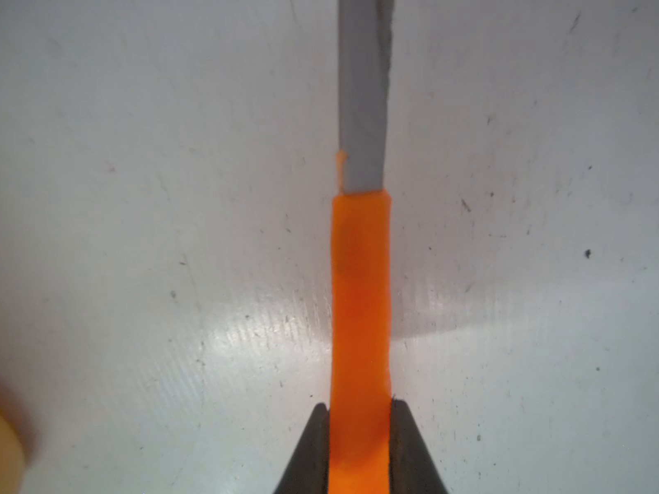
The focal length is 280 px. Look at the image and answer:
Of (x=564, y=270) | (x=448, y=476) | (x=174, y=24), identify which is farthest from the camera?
(x=448, y=476)

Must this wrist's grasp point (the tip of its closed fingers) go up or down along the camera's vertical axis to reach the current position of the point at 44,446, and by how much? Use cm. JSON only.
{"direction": "down", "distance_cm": 2.7}

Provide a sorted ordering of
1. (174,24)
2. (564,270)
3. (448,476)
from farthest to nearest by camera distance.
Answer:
(448,476) → (564,270) → (174,24)

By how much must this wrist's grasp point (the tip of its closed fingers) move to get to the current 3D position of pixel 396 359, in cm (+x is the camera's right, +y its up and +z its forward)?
(2.2, 1.0, 1.9)

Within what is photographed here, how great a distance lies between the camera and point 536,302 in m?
0.107

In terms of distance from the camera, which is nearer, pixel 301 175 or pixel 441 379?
pixel 301 175

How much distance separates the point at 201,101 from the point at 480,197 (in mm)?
95

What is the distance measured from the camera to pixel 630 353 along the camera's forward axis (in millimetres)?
116

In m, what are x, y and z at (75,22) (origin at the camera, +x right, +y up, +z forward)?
(-0.070, 0.058, 0.079)

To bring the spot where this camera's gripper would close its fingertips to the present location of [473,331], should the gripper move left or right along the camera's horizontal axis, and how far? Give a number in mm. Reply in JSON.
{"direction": "right", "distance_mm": 52}

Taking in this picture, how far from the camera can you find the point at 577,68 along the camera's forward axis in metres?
0.085

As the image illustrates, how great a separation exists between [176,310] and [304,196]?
0.207ft

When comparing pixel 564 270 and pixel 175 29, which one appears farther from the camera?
pixel 564 270

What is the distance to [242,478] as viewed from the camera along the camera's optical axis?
12.8 centimetres

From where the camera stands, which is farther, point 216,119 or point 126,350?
point 126,350

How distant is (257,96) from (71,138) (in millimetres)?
60

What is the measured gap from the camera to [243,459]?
0.125 m

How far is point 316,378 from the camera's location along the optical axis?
115 millimetres

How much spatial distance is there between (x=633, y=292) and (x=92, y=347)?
0.700ft

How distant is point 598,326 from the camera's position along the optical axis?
0.111m

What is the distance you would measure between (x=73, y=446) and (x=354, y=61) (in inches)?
7.17

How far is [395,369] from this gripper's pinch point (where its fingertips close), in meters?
0.030

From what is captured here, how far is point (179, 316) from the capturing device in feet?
0.345

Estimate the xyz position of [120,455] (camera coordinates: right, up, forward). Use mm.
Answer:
(-93, -87, 122)

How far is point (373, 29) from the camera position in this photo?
0.081 metres

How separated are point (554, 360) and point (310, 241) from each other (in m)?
0.113

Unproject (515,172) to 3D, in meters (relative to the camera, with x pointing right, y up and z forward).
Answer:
(0.063, 0.023, 0.094)
